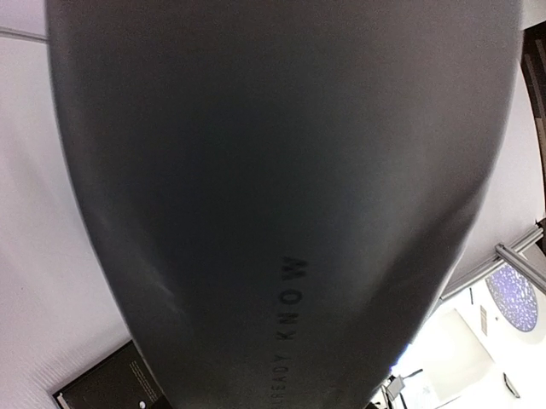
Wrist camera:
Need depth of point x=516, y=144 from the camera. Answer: Measured from the camera, point x=516, y=144 is 54.5 cm away.
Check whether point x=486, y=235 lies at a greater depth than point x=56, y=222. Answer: Yes
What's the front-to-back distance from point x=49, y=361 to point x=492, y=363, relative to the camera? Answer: The difference in camera distance, point x=492, y=363 minus point x=49, y=361, is 293.0 cm.
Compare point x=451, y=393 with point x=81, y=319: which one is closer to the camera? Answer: When point x=451, y=393 and point x=81, y=319 are compared by distance to the camera, the closer is point x=81, y=319.
